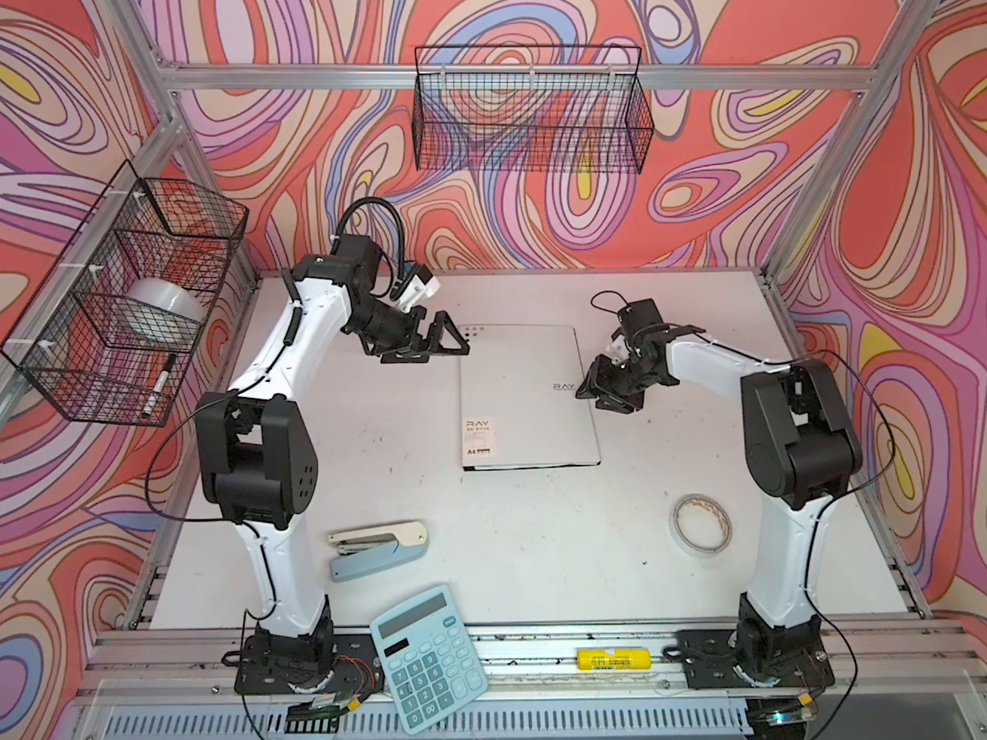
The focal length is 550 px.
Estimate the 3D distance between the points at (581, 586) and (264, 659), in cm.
44.0
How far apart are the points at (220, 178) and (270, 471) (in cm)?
78.1
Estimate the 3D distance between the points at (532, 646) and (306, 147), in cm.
93.3
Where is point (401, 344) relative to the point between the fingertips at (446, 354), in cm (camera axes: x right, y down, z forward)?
-5.7, -1.8, -8.6
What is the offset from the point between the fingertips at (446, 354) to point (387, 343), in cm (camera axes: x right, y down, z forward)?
-7.7, -2.0, -8.2
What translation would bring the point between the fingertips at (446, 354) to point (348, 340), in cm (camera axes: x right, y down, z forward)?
-11.7, -2.5, -14.1
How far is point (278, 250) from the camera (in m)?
1.221
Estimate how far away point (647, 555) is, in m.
0.845
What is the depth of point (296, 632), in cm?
62.9
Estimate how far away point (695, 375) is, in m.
0.709
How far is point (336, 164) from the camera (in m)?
1.073
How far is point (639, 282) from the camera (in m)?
1.242
